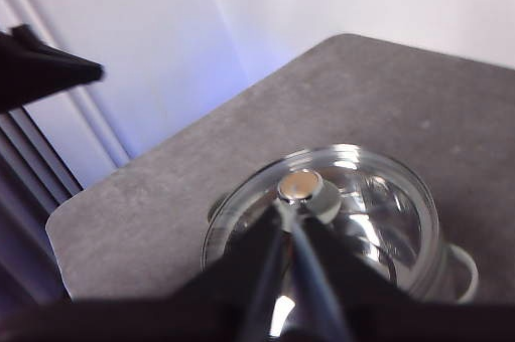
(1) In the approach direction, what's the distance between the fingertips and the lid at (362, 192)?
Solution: 34.3 centimetres.
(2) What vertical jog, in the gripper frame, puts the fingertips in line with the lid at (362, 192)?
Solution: Down by 18.9 centimetres.
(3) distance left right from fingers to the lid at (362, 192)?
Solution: Right by 8.6 centimetres.
